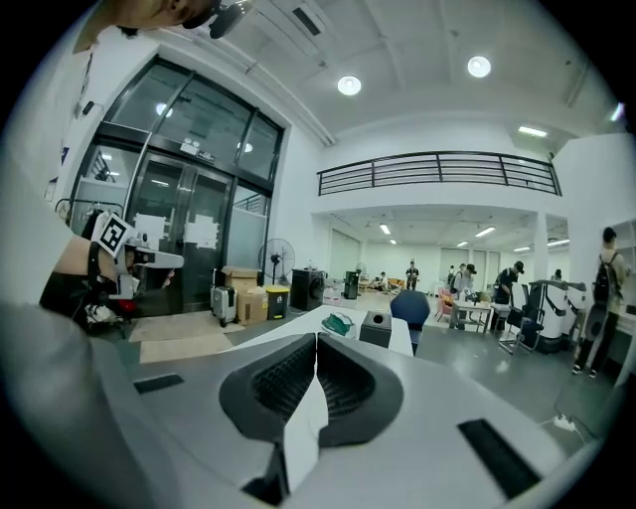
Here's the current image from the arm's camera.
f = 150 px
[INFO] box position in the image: 374,327
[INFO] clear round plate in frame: nope
